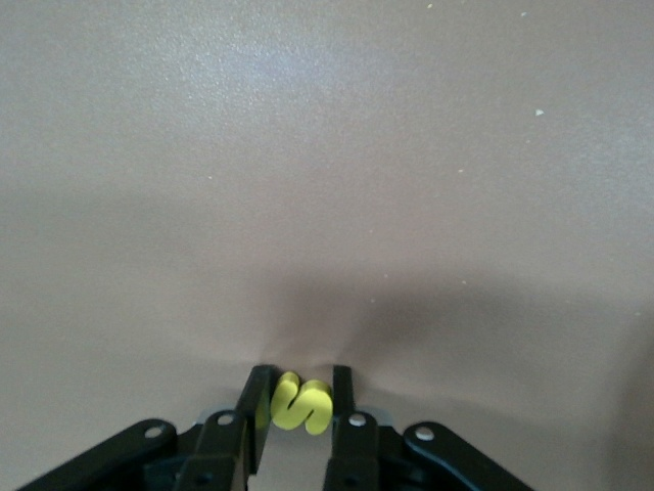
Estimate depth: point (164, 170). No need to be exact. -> about 6 inches
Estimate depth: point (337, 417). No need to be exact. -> about 5 inches
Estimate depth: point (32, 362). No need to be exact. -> about 7 inches
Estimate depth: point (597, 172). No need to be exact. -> about 6 inches
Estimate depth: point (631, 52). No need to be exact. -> about 5 inches
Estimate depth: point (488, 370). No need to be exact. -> about 6 inches
